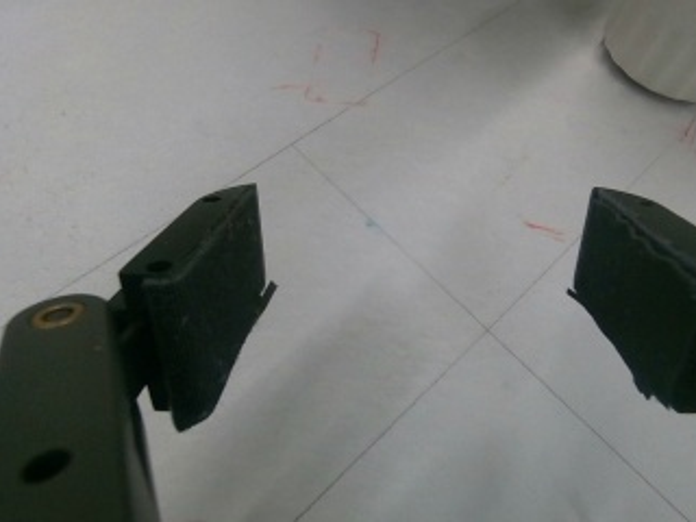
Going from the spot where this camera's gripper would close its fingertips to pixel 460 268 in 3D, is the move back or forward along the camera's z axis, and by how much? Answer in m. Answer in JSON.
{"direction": "forward", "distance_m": 0.040}

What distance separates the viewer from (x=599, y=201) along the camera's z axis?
0.312 ft

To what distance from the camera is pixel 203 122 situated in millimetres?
176

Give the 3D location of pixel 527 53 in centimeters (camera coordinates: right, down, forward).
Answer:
(7.6, -8.8, 19.2)

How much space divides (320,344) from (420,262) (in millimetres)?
41

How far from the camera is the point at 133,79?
0.186 m

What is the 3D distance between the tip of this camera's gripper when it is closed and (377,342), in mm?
41

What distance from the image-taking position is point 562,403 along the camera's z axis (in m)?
0.127

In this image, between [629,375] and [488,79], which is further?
[488,79]

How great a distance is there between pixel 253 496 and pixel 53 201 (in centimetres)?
11.3

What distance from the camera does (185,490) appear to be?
0.120 metres

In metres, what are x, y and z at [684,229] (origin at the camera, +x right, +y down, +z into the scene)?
(0.061, -0.006, 0.081)

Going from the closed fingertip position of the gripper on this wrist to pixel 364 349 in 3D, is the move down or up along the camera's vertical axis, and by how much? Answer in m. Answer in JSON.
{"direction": "down", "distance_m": 0.030}

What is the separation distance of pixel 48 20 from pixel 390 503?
222 mm

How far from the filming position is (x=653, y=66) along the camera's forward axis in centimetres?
16.8

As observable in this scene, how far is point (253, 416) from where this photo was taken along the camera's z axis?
12.8 cm

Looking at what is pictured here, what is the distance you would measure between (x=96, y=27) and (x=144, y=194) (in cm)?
8.9

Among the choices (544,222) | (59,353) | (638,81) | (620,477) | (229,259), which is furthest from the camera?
(638,81)

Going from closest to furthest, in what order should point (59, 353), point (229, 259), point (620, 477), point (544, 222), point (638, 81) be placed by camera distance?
point (59, 353) → point (229, 259) → point (620, 477) → point (544, 222) → point (638, 81)

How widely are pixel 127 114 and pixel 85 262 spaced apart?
0.060 meters

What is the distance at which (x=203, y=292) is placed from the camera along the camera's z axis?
82mm

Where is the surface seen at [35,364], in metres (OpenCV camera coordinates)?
(-0.041, 0.014, 0.065)

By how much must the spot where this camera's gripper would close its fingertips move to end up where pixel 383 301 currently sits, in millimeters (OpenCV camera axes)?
(-3, 17, 36)

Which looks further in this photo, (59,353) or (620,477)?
(620,477)

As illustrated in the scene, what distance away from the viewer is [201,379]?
8.3cm

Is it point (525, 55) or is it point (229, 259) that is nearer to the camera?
point (229, 259)

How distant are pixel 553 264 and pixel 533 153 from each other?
1.80 inches
